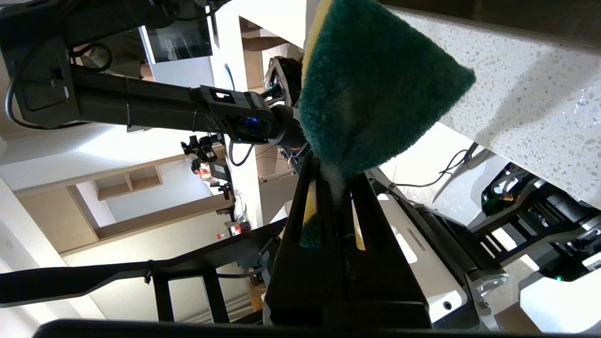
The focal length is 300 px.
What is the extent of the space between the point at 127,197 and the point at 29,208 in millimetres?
1478

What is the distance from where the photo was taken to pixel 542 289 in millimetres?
914

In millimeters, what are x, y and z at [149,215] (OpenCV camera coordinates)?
(-1907, 584, 3806)

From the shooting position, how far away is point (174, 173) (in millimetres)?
4653

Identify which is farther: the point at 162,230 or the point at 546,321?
the point at 162,230

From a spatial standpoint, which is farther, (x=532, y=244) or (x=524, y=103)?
(x=532, y=244)

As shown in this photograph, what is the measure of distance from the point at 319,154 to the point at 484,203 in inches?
42.79

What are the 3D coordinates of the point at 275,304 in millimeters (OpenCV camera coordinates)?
(-6, 30, 68)

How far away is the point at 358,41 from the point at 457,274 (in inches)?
17.33

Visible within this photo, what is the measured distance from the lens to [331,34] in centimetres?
9.2

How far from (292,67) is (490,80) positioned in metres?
2.234

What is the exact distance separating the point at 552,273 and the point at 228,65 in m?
1.316

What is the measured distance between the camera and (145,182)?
4.566 metres

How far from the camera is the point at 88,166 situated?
298.9cm

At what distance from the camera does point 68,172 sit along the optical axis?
9.631ft

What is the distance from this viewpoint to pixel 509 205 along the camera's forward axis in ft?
3.096

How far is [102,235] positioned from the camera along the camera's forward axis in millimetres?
3502

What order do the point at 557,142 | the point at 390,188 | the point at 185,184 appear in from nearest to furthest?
the point at 557,142, the point at 390,188, the point at 185,184

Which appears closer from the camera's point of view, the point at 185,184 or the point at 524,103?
the point at 524,103

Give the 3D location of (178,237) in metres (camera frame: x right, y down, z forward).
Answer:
(-1.547, 0.862, 3.818)

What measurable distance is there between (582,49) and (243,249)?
1.042 feet

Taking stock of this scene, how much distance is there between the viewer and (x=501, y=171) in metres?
0.921

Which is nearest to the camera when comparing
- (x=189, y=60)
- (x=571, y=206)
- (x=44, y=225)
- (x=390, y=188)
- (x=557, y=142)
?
(x=557, y=142)
